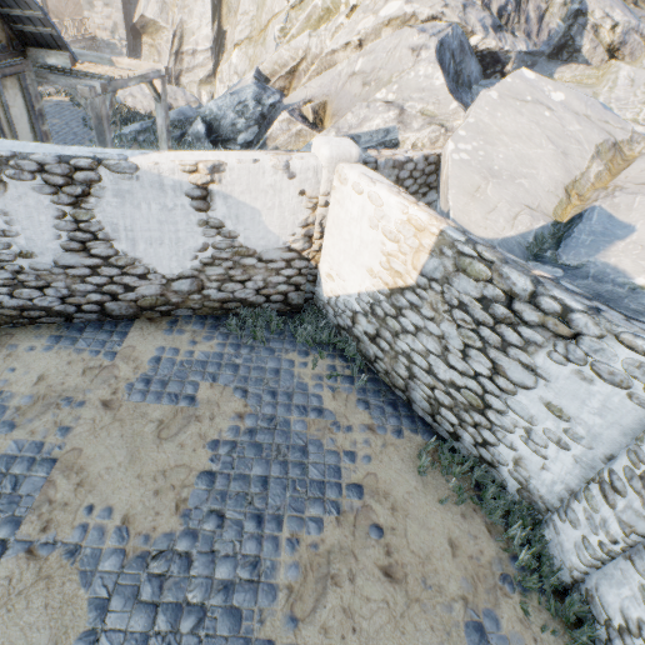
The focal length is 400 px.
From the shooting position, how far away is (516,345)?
488 centimetres

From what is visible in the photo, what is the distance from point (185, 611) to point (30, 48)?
9.71m

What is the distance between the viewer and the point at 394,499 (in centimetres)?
542

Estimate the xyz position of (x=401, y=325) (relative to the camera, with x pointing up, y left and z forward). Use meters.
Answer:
(-0.05, -1.24, 6.32)

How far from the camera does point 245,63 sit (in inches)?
966

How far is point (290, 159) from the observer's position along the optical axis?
6.23 metres

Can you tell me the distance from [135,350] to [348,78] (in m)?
10.6

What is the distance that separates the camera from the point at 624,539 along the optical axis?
13.5 feet

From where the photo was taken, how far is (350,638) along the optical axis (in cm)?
419

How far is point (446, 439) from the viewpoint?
242 inches

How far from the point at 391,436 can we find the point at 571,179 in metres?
5.19

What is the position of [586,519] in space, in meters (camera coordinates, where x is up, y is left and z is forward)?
(-2.19, -2.94, 4.55)

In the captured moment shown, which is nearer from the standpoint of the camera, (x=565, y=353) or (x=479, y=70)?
(x=565, y=353)

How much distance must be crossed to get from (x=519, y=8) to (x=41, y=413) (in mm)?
19390

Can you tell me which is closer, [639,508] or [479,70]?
[639,508]

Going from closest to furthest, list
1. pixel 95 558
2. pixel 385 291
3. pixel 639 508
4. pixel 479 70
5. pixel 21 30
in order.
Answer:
pixel 639 508 → pixel 95 558 → pixel 385 291 → pixel 21 30 → pixel 479 70

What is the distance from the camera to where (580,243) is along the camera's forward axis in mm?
5564

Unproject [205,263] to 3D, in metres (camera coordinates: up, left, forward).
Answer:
(1.05, 2.07, 6.98)

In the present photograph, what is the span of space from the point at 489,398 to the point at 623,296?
193 centimetres

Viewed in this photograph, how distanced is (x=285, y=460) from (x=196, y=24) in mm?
34123

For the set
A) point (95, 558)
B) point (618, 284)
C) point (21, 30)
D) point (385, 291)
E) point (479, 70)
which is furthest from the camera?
point (479, 70)

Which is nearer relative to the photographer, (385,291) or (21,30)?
(385,291)

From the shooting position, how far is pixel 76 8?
29753 millimetres
